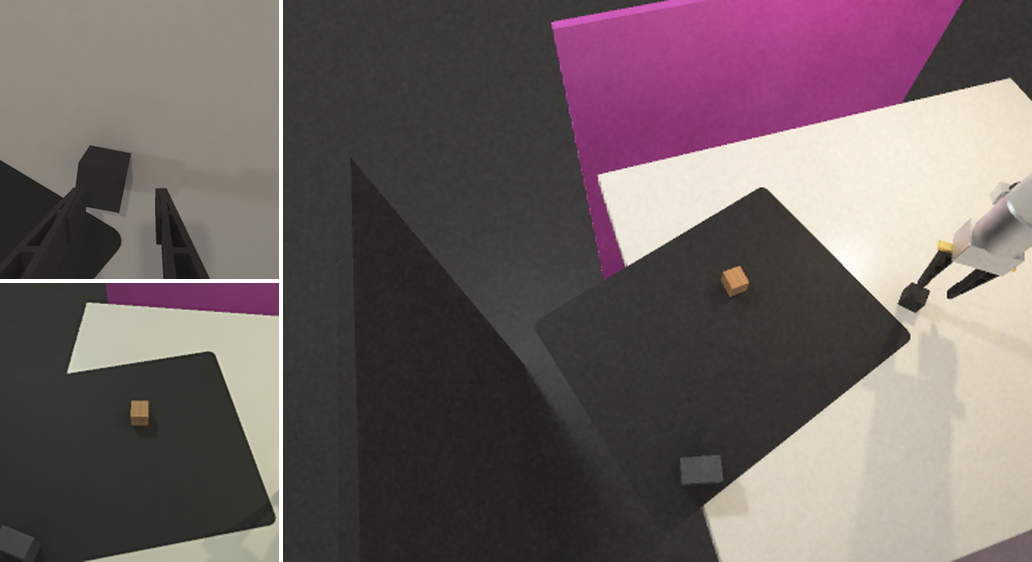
What's the z-distance of the surface at (240, 127) from the camera? In millimetres, please. Digits only.
175

Is distance camera to the cube at pixel (103, 177) smaller than 200 millimetres?
yes

Depth of the surface at (102, 105) from the viewer? In millimetres, please. Digits only.
175

For this image, determine the depth of the surface at (197, 180). In millimetres, please. Digits only.
190

Which one is closer to the lens, the surface at (265, 261) or the surface at (270, 57), in this image?
surface at (270, 57)

